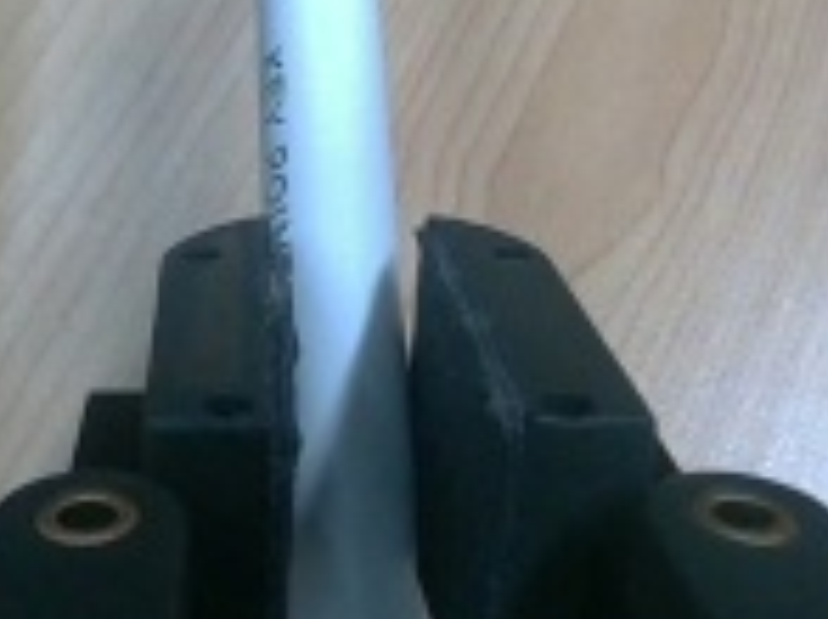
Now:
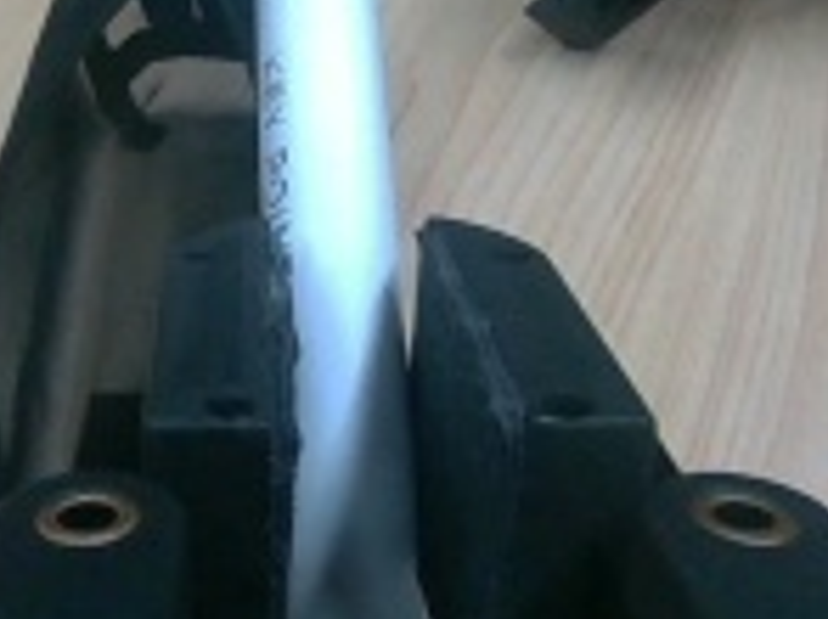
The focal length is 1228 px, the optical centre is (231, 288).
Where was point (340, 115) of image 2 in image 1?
moved
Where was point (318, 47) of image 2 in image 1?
moved
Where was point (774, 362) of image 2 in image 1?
out of view
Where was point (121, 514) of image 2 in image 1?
on the gripper
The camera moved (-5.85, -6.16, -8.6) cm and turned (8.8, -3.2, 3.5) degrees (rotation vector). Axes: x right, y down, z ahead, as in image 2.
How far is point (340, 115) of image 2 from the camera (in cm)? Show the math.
Same point in image 1: it moved, so can't triangulate
Depth by eye ≈ 10.8 cm
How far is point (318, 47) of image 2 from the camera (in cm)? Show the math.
Same point in image 1: it moved, so can't triangulate
Depth by eye ≈ 11.2 cm
